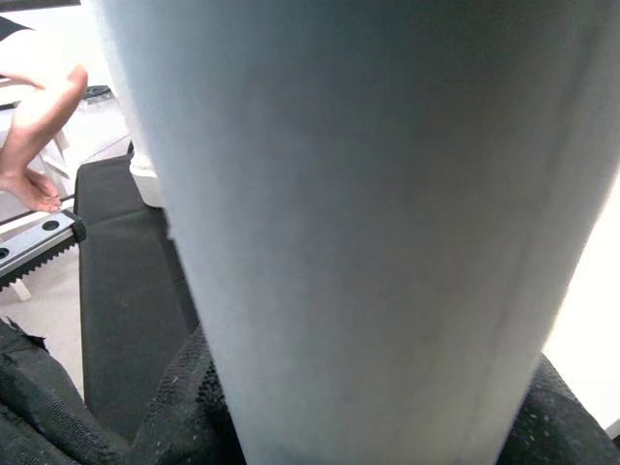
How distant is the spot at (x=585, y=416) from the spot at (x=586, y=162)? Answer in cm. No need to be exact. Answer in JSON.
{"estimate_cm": 4}
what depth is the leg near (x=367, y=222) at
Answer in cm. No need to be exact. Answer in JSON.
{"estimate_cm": 5}
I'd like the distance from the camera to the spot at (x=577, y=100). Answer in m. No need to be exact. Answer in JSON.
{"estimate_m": 0.04}
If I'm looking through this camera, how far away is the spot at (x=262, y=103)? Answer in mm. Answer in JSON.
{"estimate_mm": 42}
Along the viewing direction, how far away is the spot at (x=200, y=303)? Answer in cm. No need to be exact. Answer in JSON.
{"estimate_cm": 6}
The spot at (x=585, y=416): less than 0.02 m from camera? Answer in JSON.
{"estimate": false}
